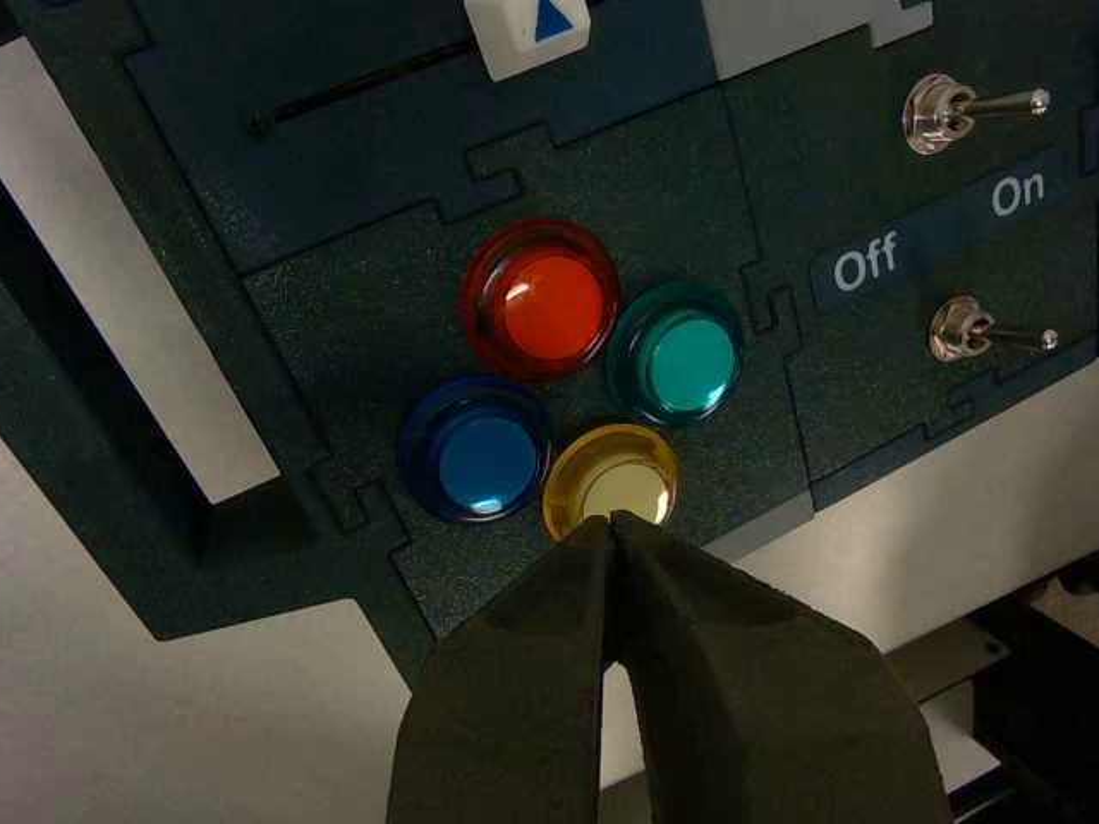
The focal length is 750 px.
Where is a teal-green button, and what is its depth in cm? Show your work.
Pixel: (687, 351)
Edge pixels: (688, 311), (688, 412)
Size in the image = 412 − 311 = 101 px
Physical size ≈ 2.1 cm
Depth = focal length × physical size ÷ size in the image = 750 × 2.1 ÷ 101 = 15.6 cm
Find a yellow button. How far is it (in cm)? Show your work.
Pixel: (615, 471)
Edge pixels: (544, 489), (676, 467)
Size in the image = √((676 − 544)² + (489 − 467)²) = 134 px
Physical size ≈ 3.0 cm
Depth = focal length × physical size ÷ size in the image = 750 × 3.0 ÷ 134 = 16.8 cm
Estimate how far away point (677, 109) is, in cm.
14.5
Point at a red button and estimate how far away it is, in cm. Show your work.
Pixel: (540, 287)
Edge pixels: (540, 220), (540, 380)
Size in the image = 380 − 220 = 160 px
Physical size ≈ 3.1 cm
Depth = focal length × physical size ÷ size in the image = 750 × 3.1 ÷ 160 = 14.5 cm
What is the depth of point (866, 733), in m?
0.07
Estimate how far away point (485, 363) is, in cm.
14.8
